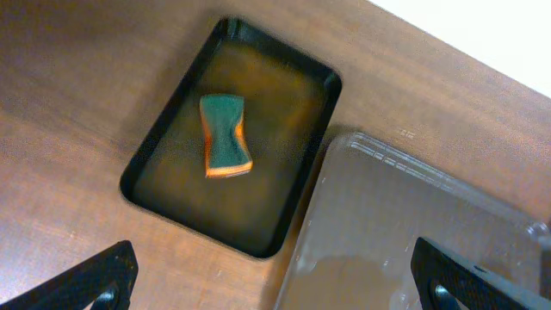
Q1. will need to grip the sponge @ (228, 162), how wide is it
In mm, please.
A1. 46

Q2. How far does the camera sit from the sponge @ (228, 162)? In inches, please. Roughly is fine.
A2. 13

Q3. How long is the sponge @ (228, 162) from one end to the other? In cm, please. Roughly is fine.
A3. 10

